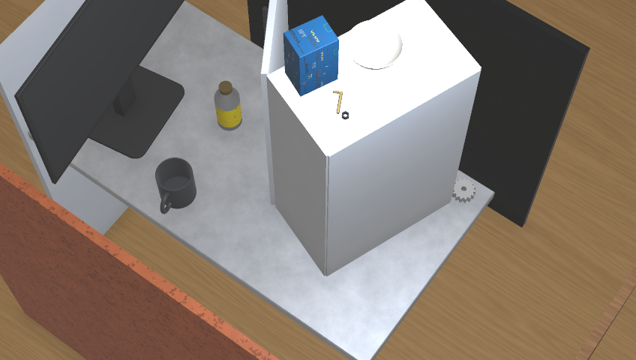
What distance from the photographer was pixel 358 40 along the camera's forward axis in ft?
7.04

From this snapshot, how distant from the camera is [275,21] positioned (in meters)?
2.21

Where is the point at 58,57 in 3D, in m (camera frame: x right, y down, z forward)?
(-0.501, -0.236, 2.251)

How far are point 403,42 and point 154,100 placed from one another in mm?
809

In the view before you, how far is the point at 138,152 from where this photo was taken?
2.65m

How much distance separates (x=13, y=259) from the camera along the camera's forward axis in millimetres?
2737

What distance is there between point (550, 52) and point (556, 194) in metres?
0.86

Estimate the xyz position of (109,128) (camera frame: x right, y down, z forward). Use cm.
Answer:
(-47.8, -11.8, 268.4)

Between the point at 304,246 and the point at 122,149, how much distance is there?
0.48 m

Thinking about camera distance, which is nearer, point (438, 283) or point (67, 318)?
point (67, 318)

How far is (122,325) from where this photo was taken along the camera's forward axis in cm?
252.0

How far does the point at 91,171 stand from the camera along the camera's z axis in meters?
2.64

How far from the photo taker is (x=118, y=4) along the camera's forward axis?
7.863 ft

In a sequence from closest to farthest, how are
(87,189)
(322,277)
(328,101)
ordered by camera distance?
(328,101) → (322,277) → (87,189)

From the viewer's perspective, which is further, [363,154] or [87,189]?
[87,189]

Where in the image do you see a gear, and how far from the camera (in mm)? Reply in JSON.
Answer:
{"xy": [466, 193], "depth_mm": 2600}

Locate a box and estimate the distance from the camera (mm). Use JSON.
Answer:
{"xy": [311, 55], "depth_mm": 2003}

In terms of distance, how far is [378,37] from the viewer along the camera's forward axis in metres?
2.15

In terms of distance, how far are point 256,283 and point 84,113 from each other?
0.52 metres
